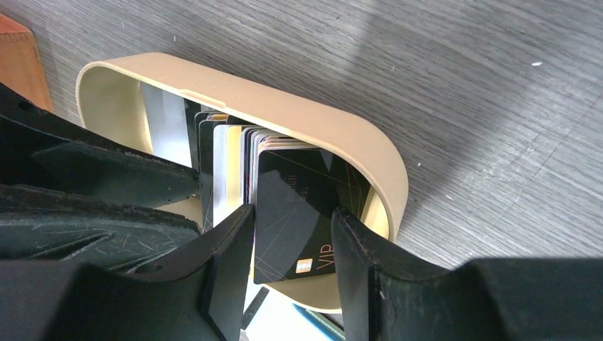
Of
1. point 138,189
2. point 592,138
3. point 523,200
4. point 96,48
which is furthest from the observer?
point 96,48

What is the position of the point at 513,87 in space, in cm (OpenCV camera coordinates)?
(8.0, -3.2, 11.3)

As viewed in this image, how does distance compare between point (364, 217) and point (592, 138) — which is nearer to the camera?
point (592, 138)

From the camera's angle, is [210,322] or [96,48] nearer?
[210,322]

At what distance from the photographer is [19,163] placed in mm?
132

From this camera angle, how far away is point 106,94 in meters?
0.181

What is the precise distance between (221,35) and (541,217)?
0.568 ft

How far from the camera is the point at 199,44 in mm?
170

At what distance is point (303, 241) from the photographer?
6.11 inches

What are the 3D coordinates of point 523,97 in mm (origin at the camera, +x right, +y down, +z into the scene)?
(84, -29, 113)

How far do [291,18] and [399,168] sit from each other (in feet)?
0.275

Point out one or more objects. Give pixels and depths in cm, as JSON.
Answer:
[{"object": "tray", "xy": [284, 99], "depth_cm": 14.1}, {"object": "black VIP card", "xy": [299, 206], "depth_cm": 14.3}]

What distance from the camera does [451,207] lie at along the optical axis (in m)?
0.147

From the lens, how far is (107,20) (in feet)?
0.636

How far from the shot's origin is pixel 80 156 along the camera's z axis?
135 mm

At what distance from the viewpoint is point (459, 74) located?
0.392 feet

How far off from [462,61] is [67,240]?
166mm

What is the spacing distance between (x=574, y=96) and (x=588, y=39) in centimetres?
1.9
